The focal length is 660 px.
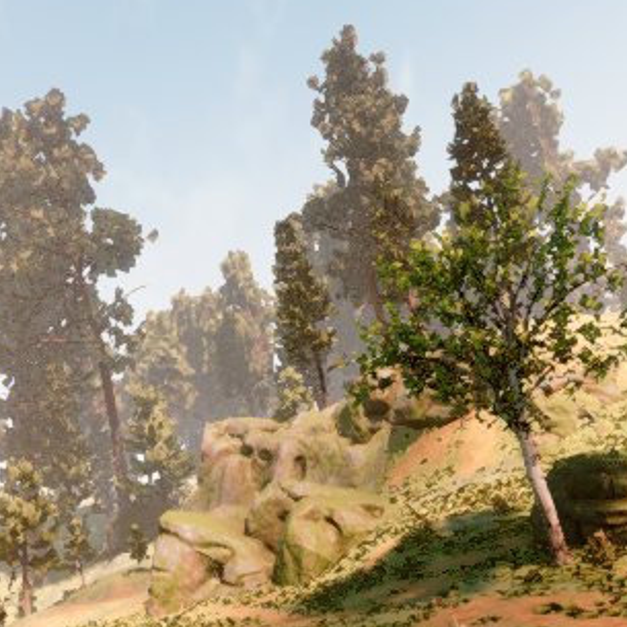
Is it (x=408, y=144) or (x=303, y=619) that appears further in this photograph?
(x=408, y=144)

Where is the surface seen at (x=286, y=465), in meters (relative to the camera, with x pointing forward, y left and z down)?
(42.73, 1.90, 10.29)

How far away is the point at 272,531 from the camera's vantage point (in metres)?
32.4

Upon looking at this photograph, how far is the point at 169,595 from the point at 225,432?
847 inches

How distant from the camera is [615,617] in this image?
43.1ft

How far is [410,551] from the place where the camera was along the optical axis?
2404 centimetres

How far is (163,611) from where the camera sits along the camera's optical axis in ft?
99.2

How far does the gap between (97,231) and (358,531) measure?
5660 centimetres

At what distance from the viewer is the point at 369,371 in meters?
20.6

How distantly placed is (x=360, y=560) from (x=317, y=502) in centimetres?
414

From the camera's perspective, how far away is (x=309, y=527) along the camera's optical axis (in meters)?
29.1

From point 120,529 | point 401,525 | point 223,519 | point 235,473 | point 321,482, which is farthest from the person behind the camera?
point 120,529

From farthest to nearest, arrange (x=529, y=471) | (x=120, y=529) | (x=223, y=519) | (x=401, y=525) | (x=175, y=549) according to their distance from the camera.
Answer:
(x=120, y=529), (x=223, y=519), (x=175, y=549), (x=401, y=525), (x=529, y=471)

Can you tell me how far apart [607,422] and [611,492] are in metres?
12.8

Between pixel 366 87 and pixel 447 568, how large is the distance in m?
62.4

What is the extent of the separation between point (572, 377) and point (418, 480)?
28.8ft

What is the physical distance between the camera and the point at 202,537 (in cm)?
3170

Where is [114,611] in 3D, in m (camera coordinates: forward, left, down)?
(35.93, 11.86, 17.89)

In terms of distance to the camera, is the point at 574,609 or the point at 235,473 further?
the point at 235,473

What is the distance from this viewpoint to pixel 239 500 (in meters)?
43.3

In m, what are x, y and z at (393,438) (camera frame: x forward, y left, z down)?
(38.89, -4.46, 7.60)

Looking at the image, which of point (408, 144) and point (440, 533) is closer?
point (440, 533)

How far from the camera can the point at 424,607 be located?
1720 centimetres
